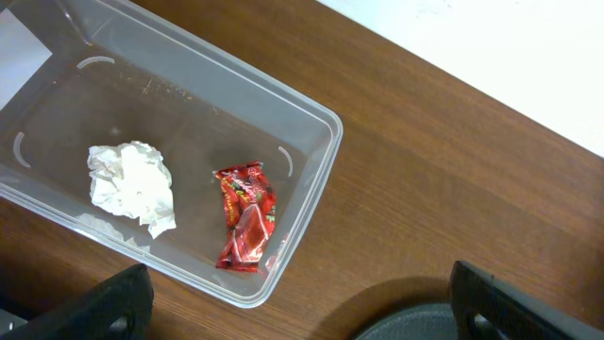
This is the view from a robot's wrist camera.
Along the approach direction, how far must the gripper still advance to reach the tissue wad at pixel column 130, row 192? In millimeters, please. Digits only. 184
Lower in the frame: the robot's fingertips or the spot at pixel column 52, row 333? the spot at pixel column 52, row 333
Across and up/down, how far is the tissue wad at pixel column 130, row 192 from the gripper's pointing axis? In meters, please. left: 0.167, down: 0.076
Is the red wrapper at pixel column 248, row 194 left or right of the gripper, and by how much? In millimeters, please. left: 57
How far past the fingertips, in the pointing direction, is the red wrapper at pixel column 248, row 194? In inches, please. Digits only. 8.2
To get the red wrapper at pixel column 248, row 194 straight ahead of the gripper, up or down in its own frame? down
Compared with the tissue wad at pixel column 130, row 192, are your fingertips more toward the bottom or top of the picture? bottom
